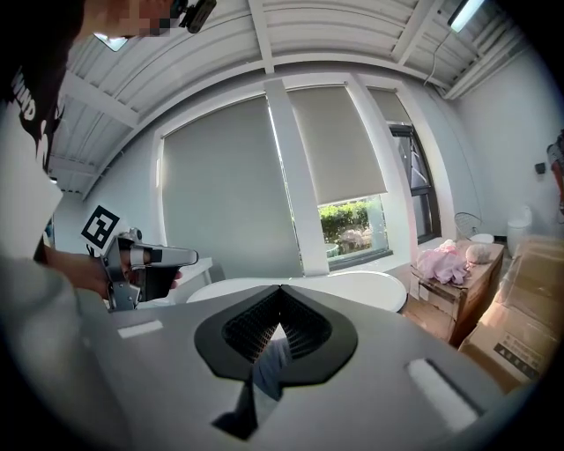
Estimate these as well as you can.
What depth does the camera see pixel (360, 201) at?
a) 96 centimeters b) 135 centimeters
b
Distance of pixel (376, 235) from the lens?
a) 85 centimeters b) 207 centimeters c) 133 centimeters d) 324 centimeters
c
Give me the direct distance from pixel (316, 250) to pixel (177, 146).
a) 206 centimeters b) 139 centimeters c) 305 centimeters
a
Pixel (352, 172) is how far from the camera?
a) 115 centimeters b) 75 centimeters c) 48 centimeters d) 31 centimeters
a
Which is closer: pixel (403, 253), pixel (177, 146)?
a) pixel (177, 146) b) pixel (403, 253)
b
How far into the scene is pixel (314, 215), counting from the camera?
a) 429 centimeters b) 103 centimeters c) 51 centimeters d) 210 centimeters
b
